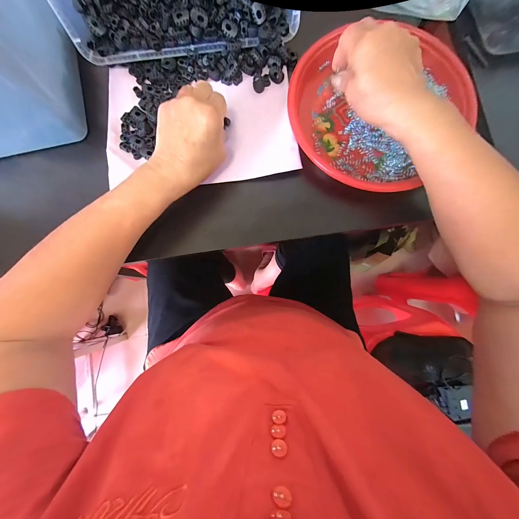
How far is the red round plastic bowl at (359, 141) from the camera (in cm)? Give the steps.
Opposite edges: (287, 107), (478, 107)
Actual size: about 26.2 cm
Size in pixels = 478 - 287 = 191 px
Focal length: about 220 px
Depth = focal length * actual size / size in pixels = 220 * 26.2 / 191 = 30.2 cm
